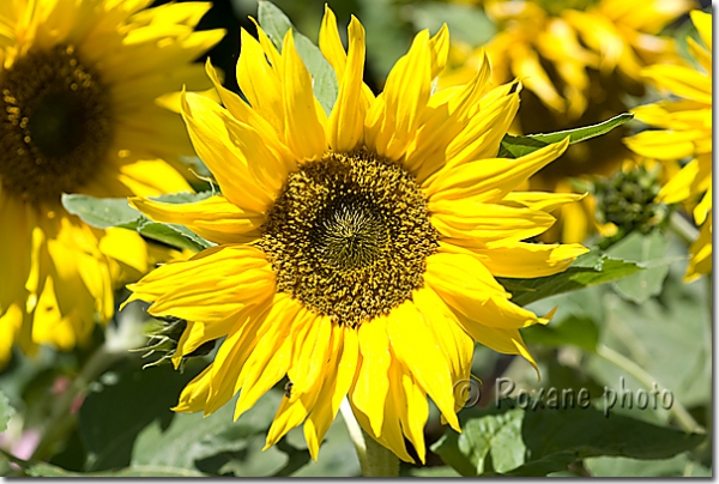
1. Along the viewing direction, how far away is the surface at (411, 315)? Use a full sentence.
The range from the camera to the surface at (411, 315) is 0.497 m.
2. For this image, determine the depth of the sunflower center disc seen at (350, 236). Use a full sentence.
The sunflower center disc seen at (350, 236) lies at roughly 0.512 m from the camera.
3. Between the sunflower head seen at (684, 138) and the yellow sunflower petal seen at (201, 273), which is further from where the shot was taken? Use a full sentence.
Of the two, the yellow sunflower petal seen at (201, 273) and the sunflower head seen at (684, 138), the farther is the sunflower head.
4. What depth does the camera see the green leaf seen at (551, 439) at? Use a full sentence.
From the viewpoint of this photo, the green leaf seen at (551, 439) is 0.551 m away.
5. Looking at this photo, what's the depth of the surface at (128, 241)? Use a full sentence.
The surface at (128, 241) lies at roughly 0.572 m from the camera.
